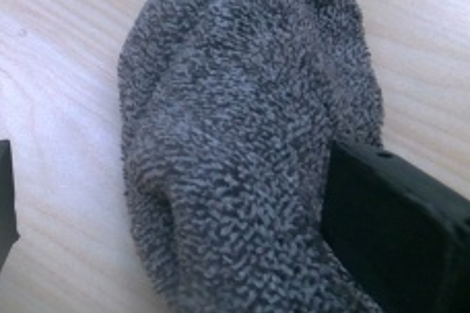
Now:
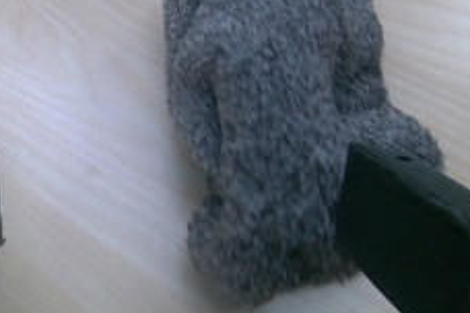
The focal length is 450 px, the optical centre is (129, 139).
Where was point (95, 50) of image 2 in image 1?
[46, 112]
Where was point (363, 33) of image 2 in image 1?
[363, 115]
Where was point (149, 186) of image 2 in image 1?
[109, 289]
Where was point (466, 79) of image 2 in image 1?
out of view
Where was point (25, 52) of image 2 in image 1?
out of view
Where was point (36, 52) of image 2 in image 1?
out of view
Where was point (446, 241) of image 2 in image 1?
on the gripper
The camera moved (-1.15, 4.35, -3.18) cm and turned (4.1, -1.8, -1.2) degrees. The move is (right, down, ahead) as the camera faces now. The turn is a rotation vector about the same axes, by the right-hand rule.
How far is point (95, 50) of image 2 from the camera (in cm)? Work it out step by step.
Match in image 1: (46, 112)
Lens distortion: small
With the camera's turn undone = (46, 112) rotated by (-4.1, 1.8, 1.2) degrees = (61, 143)
Shift in y = 143 - 50 = 93 px
Pixels from centre = 143 - 139 = 4 px
Depth = (focal length * move down - pixels from centre * move ahead) / shift = (450 * 4.35 - 4 * (-3.18)) / 93 = (1957.5 - (-12.72)) / 93 = 1970.22 / 93 = 21.2 cm
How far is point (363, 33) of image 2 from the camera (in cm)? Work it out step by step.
Match in image 1: (363, 115)
Lens distortion: small
With the camera's turn undone = (363, 115) rotated by (-4.1, 1.8, 1.2) degrees = (381, 152)
Shift in y = 152 - 33 = 119 px
Pixels from centre = 152 - 139 = 13 px
Depth = (focal length * move down - pixels from centre * move ahead) / shift = (450 * 4.35 - 13 * (-3.18)) / 119 = (1957.5 - (-41.34)) / 119 = 1998.84 / 119 = 16.8 cm
